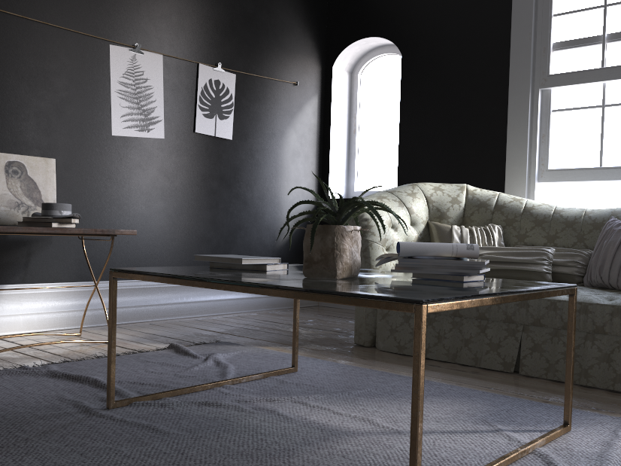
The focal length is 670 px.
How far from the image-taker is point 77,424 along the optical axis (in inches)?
95.6

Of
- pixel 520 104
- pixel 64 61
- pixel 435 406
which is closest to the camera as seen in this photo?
pixel 435 406

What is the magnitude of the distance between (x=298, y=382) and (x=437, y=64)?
12.1ft

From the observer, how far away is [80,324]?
4.78 m

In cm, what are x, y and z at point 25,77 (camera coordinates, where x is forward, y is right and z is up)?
(450, -189, 103)

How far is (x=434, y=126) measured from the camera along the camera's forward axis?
5.90m

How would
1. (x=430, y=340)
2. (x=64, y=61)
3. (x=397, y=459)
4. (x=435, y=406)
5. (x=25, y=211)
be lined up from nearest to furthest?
(x=397, y=459) → (x=435, y=406) → (x=430, y=340) → (x=25, y=211) → (x=64, y=61)

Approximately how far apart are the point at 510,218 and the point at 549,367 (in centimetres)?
146

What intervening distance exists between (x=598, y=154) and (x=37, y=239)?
13.3ft

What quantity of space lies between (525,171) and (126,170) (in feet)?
10.1

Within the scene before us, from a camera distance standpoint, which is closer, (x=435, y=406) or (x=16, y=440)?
(x=16, y=440)

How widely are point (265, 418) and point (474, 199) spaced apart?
2.81 m

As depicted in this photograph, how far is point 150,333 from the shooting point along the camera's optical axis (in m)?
4.61

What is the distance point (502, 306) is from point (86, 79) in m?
3.27

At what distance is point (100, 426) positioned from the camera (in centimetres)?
241

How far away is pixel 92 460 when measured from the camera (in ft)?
6.74

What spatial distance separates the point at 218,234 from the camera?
577cm

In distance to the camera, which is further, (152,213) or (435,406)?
(152,213)

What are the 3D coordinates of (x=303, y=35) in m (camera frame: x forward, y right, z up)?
(6.51, -0.07, 1.91)

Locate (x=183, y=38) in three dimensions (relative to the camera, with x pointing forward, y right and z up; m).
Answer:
(5.46, -1.03, 1.56)

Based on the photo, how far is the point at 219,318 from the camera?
5550 millimetres

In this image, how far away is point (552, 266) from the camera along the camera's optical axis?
422 cm

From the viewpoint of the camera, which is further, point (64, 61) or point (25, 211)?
point (64, 61)
